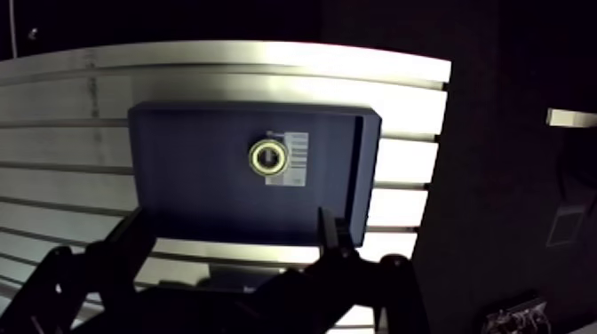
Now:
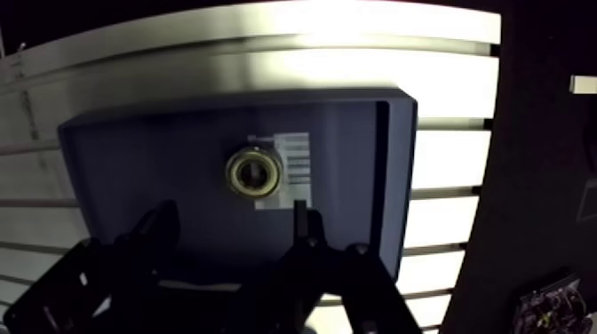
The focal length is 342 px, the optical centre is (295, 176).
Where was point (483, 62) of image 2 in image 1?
[435, 94]
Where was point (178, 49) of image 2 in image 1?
[223, 65]
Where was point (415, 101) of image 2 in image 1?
[380, 118]
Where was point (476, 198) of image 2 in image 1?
[426, 192]
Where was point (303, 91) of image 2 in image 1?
[307, 104]
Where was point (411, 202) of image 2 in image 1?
[374, 190]
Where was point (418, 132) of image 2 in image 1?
[382, 140]
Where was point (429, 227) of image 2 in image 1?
[388, 211]
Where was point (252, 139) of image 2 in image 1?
[269, 133]
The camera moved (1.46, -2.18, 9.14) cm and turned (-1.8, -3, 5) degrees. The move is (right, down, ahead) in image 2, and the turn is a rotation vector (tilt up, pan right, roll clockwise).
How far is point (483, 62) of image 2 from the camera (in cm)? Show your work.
Same point in image 1: (435, 94)
Lens distortion: too large to triangulate
Depth by eye ~ 18.1 cm
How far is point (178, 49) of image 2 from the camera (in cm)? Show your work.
Same point in image 1: (223, 65)
Lens distortion: too large to triangulate
Depth by eye ~ 18.5 cm
